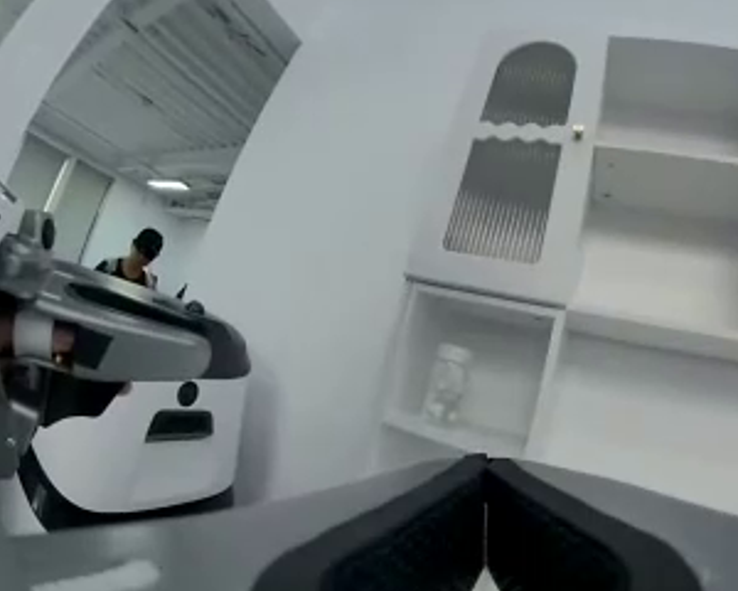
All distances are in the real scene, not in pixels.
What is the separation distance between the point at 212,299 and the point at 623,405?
134.8 cm

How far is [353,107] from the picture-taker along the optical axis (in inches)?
49.88

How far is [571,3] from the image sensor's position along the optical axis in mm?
901

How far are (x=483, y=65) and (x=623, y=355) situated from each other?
0.709m

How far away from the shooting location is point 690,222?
1.976 feet

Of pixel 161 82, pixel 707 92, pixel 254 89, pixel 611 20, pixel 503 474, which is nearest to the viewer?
pixel 503 474

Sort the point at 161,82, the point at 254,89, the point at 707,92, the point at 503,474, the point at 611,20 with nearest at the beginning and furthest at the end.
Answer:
the point at 503,474, the point at 707,92, the point at 611,20, the point at 254,89, the point at 161,82

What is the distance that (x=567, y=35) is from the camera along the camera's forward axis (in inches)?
24.30

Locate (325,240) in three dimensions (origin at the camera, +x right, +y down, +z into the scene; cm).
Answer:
(-13.2, -16.5, 114.8)

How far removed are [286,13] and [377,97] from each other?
831 mm

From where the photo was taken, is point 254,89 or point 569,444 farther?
point 254,89

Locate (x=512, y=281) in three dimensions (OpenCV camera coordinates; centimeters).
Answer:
(22.5, -2.1, 55.6)

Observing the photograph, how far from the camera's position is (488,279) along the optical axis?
1.901 ft

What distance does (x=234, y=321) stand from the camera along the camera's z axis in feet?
4.244

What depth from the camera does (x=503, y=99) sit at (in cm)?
65.8

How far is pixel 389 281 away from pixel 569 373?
50.2cm

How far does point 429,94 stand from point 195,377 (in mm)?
1015

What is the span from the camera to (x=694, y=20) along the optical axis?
657 millimetres

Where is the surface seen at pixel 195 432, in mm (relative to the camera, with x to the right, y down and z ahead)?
(-385, 291, 803)

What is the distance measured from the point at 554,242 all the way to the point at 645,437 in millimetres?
453

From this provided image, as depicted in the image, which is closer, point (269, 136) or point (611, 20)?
point (611, 20)

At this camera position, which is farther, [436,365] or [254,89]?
[254,89]

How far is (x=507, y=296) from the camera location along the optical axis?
1.841ft
